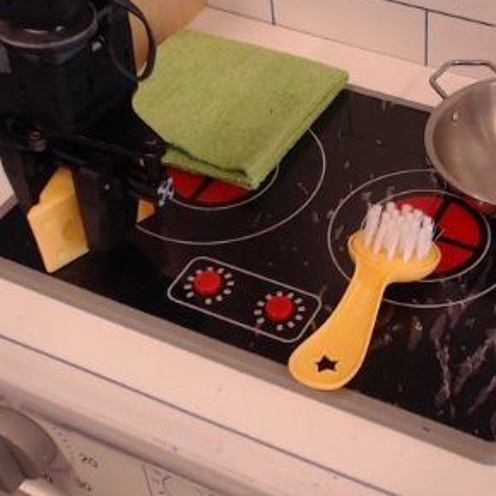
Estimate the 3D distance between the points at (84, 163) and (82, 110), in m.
0.03
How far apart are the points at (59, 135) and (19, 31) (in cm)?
4.9
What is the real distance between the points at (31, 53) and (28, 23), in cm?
1.2
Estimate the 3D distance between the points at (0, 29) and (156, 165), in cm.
7.9
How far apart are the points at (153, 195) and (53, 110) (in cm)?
5.2
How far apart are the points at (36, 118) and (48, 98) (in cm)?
1.7
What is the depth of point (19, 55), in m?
0.41
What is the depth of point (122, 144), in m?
0.42
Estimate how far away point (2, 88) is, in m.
0.45
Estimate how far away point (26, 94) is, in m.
0.43
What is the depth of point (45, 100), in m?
0.42
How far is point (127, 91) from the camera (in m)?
0.45
